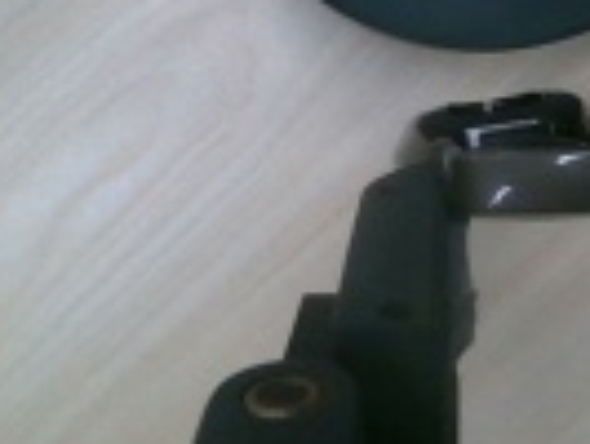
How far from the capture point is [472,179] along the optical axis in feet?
0.38

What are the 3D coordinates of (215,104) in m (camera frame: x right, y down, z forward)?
(-0.021, -0.033, 0.277)

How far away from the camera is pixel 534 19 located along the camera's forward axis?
264 millimetres

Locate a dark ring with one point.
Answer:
[547,179]

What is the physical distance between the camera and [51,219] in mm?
286

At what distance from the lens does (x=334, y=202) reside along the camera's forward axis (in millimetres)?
277

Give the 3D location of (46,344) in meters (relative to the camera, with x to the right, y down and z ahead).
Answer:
(-0.069, 0.035, 0.292)

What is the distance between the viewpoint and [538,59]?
0.874 ft

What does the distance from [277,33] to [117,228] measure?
0.07 metres

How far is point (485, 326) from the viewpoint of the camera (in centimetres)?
27.8

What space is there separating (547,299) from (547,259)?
1.2cm

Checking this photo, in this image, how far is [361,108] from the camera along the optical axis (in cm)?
27.3

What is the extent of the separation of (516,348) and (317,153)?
81 millimetres

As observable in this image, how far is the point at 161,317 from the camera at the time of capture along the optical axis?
28.7cm
